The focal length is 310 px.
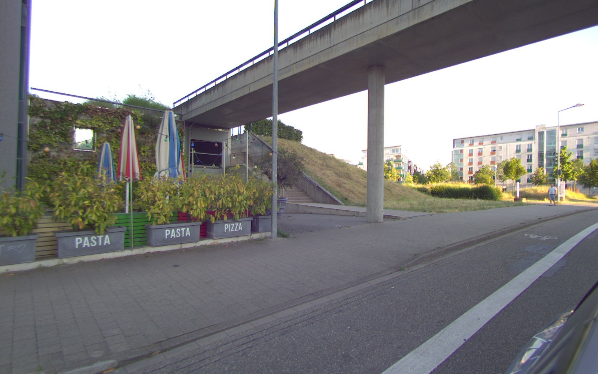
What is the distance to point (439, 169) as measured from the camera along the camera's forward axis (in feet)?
231

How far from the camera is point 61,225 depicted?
570cm

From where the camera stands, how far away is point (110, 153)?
1457cm

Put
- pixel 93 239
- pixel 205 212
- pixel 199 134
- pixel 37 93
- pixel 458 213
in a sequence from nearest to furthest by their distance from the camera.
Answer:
pixel 93 239
pixel 205 212
pixel 458 213
pixel 37 93
pixel 199 134

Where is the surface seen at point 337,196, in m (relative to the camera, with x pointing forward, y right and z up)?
(19.43, 2.68, -0.79)

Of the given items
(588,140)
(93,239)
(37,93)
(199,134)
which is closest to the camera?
(93,239)

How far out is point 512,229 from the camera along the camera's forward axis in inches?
390

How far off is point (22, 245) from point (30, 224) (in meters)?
0.41

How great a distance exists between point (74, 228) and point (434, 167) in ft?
244

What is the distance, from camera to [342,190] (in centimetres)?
2108

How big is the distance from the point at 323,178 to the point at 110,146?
1310 centimetres

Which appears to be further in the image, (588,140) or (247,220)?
(588,140)

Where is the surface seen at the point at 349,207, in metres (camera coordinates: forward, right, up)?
(16.20, 2.84, -1.21)

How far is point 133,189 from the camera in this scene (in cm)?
598

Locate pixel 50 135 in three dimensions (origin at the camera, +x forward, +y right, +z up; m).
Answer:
(15.81, -12.52, 2.38)

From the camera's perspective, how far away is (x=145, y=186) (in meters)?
6.03

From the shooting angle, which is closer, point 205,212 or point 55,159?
point 205,212

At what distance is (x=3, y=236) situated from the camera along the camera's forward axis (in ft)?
16.3

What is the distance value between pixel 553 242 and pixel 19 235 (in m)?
11.5

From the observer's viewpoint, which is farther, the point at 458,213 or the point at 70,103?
the point at 70,103

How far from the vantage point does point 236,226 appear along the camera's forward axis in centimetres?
727

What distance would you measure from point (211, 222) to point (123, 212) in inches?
70.7

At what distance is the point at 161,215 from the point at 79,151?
13607 mm
